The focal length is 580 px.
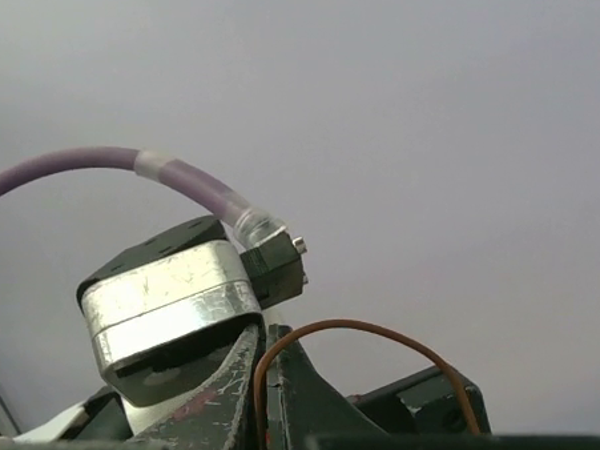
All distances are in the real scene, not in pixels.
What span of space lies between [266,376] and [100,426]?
201mm

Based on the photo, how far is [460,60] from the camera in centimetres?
58.2

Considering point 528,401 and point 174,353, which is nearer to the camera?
point 174,353

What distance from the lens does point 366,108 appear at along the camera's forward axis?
1.919ft

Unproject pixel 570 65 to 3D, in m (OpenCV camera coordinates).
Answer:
(0.272, -0.160, 0.593)

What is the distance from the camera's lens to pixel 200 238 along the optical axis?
0.152m

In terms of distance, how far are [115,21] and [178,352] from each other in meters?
0.478

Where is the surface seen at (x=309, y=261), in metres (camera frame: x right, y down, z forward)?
(0.010, 0.040, 0.618)

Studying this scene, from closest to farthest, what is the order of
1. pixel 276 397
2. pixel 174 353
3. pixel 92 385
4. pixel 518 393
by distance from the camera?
1. pixel 276 397
2. pixel 174 353
3. pixel 92 385
4. pixel 518 393

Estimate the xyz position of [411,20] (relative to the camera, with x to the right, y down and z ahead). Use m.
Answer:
(0.108, -0.197, 0.569)

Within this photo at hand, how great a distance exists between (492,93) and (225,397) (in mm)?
565

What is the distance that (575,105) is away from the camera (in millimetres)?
603

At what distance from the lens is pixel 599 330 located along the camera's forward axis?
2.184 ft

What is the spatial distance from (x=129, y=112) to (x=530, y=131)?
40.7cm

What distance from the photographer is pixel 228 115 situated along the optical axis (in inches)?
22.57

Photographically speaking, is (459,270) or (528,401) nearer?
(459,270)

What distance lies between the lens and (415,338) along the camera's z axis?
2.128ft

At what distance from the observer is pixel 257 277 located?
5.77 inches

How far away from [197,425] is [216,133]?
0.515 meters

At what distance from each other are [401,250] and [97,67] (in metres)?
0.358

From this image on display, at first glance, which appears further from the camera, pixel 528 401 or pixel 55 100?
pixel 528 401

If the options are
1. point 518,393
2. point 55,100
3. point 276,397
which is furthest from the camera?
point 518,393

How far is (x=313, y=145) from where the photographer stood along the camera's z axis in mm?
589
